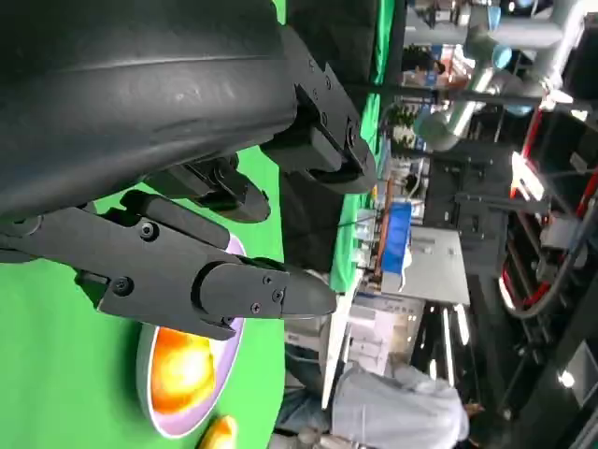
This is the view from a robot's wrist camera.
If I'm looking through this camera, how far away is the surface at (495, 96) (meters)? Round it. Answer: 0.83
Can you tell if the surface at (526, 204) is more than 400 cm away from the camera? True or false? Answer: False
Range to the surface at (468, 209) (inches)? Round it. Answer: 97
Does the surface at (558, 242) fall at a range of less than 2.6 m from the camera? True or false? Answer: False
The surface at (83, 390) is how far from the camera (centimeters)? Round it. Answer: 24
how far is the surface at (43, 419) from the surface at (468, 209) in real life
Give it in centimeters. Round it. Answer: 258
